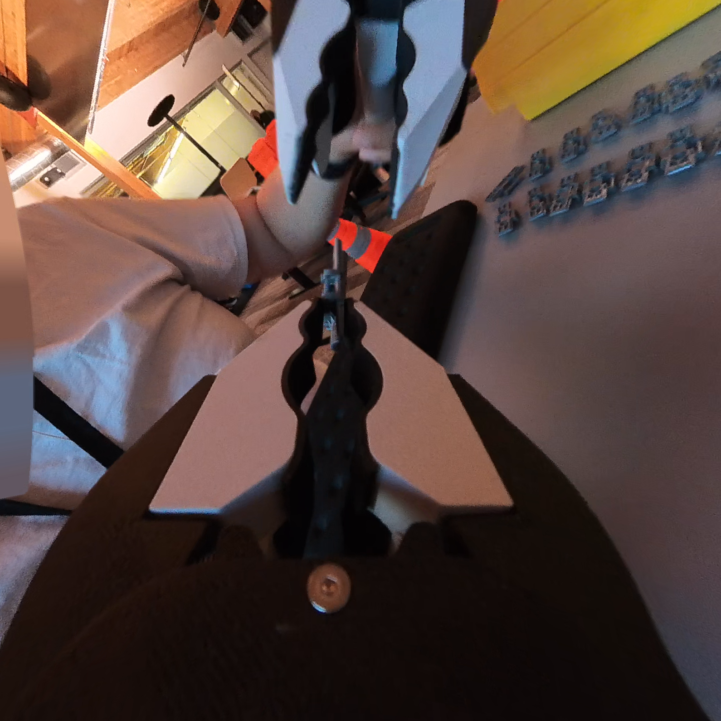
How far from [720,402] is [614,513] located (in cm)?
5.2

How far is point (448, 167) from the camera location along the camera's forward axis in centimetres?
42.6

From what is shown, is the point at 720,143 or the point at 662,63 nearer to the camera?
the point at 720,143

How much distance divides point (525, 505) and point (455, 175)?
0.41 meters

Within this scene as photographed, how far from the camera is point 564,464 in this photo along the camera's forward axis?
0.16m

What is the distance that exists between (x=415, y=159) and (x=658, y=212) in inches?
5.78

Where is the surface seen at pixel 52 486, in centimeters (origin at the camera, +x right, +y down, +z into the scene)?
(-21.8, 8.8, 25.0)

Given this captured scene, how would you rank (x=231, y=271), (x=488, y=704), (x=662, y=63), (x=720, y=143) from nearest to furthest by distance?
(x=488, y=704) < (x=720, y=143) < (x=662, y=63) < (x=231, y=271)

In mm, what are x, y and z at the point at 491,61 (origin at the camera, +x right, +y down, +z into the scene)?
(113, -262, 309)

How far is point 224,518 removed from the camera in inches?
2.52

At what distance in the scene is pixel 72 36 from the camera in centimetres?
291.4

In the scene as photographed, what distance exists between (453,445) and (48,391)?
303 mm

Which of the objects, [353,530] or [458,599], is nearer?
[458,599]

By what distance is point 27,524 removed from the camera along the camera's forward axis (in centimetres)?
23.7

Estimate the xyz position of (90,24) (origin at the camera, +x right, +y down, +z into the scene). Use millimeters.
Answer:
(-2392, -2972, 2840)

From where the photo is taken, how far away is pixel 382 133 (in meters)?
0.21

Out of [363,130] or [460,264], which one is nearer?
[363,130]

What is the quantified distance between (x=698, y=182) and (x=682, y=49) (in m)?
0.16

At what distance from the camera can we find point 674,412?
143 mm

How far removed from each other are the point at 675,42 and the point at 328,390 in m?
0.36

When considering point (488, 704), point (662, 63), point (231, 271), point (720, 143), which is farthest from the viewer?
point (231, 271)

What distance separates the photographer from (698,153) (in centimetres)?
19.1

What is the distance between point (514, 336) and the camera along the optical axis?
21.4 centimetres
